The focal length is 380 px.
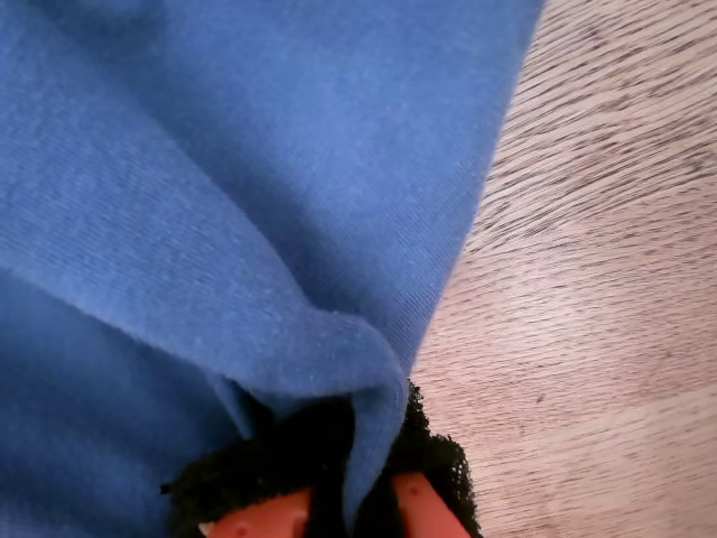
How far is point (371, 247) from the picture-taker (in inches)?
4.09

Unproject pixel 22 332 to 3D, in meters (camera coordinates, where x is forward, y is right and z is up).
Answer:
(0.109, -0.087, -0.019)

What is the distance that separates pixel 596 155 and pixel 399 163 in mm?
61

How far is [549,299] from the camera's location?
133 mm

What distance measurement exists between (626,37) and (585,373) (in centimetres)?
11.5

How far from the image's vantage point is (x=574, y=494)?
0.588 ft

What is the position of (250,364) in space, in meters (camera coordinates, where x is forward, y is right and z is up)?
(0.088, -0.018, -0.022)

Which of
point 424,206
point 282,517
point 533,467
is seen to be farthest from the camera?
point 533,467

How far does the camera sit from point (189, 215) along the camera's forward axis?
82 millimetres

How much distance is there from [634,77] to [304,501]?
133 millimetres

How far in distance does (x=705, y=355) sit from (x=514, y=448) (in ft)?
0.267

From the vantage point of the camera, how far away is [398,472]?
0.259 ft

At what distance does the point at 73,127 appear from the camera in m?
0.074

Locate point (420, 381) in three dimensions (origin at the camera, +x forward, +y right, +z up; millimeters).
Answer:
(149, 37, -45)

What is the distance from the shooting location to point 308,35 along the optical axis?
0.092 meters

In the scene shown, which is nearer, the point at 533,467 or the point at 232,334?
the point at 232,334

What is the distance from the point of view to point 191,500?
7.2 cm

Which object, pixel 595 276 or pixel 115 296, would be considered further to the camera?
pixel 595 276

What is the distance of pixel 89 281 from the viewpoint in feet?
0.255

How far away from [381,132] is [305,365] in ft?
0.202

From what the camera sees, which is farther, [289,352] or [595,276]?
[595,276]

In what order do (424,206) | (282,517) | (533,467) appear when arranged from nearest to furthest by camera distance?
(282,517), (424,206), (533,467)
